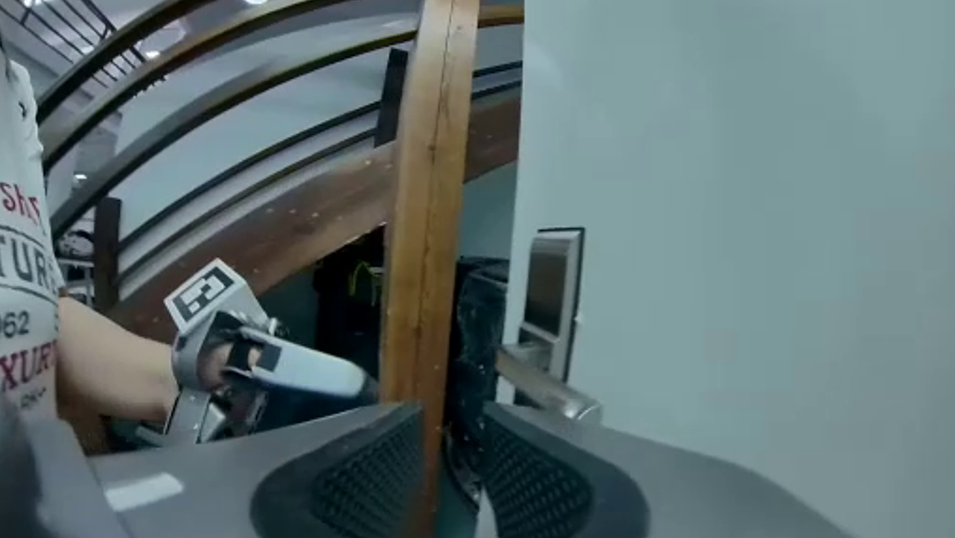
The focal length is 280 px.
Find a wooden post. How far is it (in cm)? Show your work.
Pixel: (437, 98)
Edges: (388, 234), (455, 239)
Span in pixels = √((455 - 388)² + (239 - 234)²) = 67 px
Actual span ≈ 15.8 cm
Depth = focal length · actual span / span in pixels = 280 · 15.8 / 67 = 66.0 cm
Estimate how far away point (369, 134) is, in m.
2.006
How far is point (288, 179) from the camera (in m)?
1.838
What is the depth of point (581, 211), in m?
0.247
